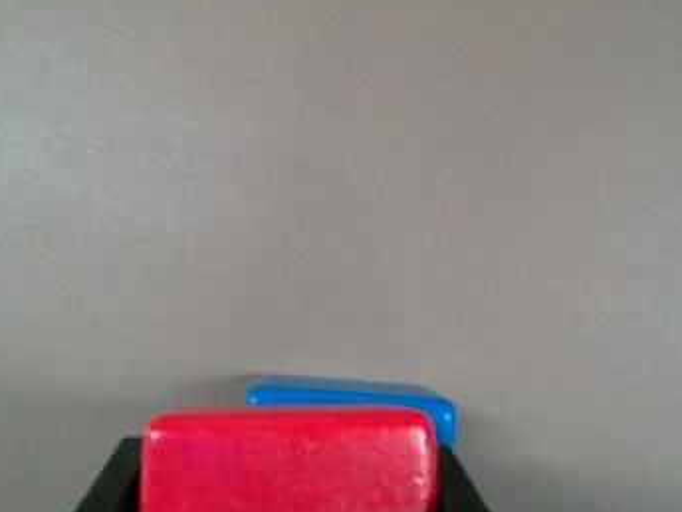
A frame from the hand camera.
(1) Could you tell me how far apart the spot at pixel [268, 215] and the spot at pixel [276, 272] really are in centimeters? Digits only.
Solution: 1.8
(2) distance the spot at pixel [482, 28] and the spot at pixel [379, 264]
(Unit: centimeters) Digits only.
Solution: 8.2
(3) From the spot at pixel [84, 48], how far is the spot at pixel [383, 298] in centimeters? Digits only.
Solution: 12.1
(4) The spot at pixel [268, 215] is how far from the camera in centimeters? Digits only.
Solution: 23.3
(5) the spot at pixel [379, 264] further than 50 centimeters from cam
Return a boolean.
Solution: false
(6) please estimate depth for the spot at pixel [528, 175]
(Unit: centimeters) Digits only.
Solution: 23.7
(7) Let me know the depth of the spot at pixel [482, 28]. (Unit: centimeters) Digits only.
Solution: 24.0
